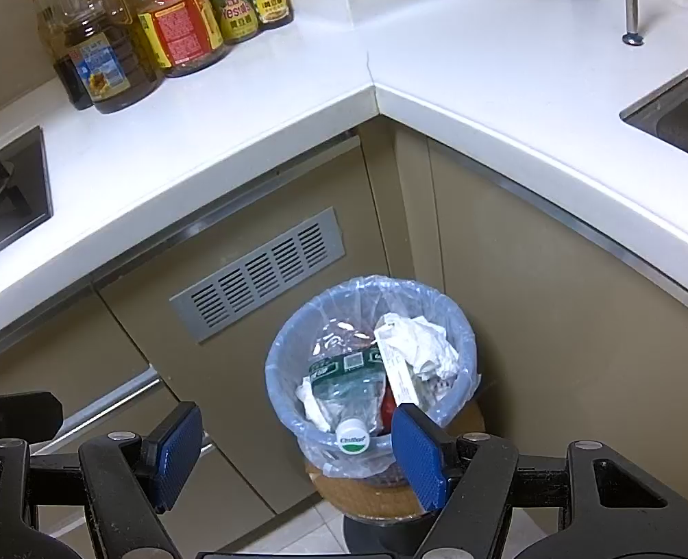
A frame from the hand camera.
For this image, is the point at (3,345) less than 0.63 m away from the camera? Yes.
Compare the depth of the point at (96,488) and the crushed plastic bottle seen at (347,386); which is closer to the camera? The point at (96,488).
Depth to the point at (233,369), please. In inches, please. 26.8 in.
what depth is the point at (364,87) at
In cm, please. 54.1 cm.
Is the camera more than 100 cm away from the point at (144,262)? No.
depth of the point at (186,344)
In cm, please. 61.3 cm.
